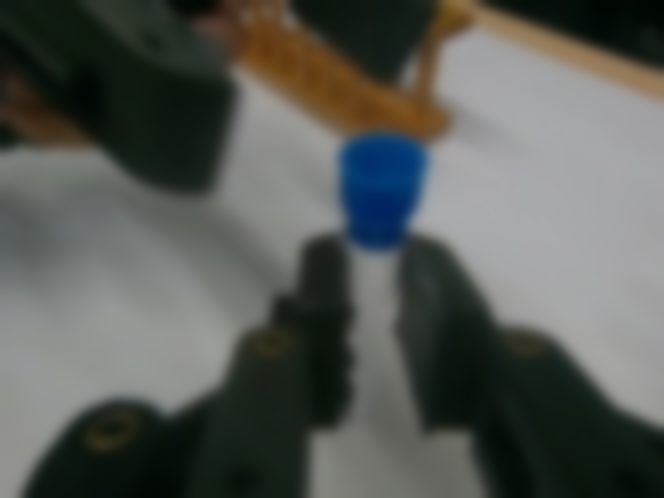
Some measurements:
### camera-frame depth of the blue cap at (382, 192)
Looking through the camera, the blue cap at (382, 192) is about 0.069 m away.

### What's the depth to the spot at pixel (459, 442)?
The spot at pixel (459, 442) lies at roughly 0.190 m from the camera.

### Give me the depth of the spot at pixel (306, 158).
The spot at pixel (306, 158) appears at a camera distance of 0.319 m.

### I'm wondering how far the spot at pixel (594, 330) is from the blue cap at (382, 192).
Going straight from the blue cap at (382, 192) to the spot at pixel (594, 330) covers 0.207 m.

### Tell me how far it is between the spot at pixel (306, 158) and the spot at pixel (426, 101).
Straight-line distance, the spot at pixel (306, 158) to the spot at pixel (426, 101): 0.094 m.

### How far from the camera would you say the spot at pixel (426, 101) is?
From where the picture was taken, the spot at pixel (426, 101) is about 0.318 m away.

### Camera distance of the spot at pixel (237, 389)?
The range from the camera to the spot at pixel (237, 389) is 0.059 m.

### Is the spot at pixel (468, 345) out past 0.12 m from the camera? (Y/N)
N

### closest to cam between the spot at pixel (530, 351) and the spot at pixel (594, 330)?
From the camera's viewpoint, the closer of the spot at pixel (530, 351) and the spot at pixel (594, 330) is the spot at pixel (530, 351).

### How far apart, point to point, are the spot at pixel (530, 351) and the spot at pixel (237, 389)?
distance from the spot at pixel (530, 351) to the spot at pixel (237, 389) is roughly 0.044 m

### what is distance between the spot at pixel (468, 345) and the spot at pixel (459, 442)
The spot at pixel (468, 345) and the spot at pixel (459, 442) are 0.136 m apart.

